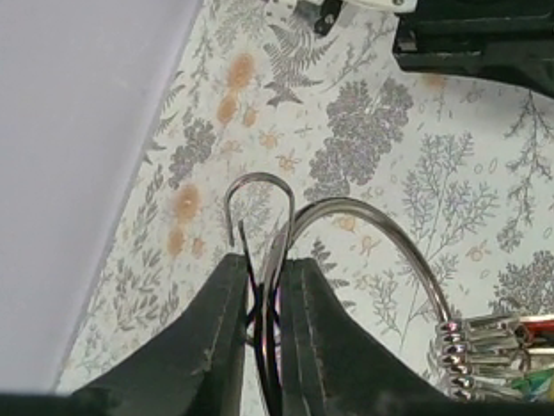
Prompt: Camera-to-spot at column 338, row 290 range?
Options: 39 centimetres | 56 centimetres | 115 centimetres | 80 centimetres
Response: 56 centimetres

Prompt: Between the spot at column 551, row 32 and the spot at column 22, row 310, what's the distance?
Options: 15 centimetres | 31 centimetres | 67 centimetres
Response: 67 centimetres

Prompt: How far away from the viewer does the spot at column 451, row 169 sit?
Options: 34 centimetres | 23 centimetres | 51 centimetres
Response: 51 centimetres

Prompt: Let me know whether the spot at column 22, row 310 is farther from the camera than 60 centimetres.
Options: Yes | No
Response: Yes

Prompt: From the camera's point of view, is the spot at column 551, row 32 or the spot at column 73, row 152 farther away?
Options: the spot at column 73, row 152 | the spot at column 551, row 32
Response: the spot at column 73, row 152

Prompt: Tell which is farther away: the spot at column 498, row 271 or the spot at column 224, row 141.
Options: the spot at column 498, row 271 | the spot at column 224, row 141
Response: the spot at column 224, row 141

